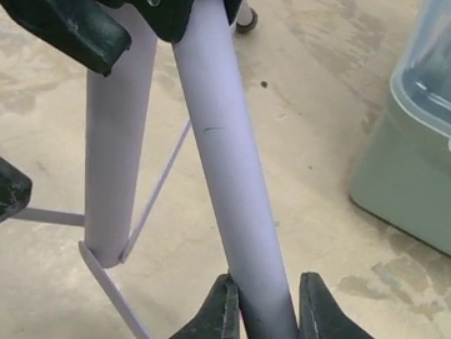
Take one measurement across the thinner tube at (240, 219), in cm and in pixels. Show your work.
Physical span ≈ 1.2 cm
Endpoints: (218, 225), (271, 213)
Apparent span = √((271 - 218)² + (225 - 213)²) = 54 px
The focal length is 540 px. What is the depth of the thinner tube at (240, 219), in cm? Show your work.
Depth = focal length · physical span / apparent span = 540 · 1.2 / 54 = 12.0 cm
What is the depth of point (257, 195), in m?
0.122
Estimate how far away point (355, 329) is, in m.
0.099
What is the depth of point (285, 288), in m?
0.130
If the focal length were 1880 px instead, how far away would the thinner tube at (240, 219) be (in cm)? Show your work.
Depth = focal length · physical span / apparent span = 1880 · 1.2 / 54 = 41.8 cm
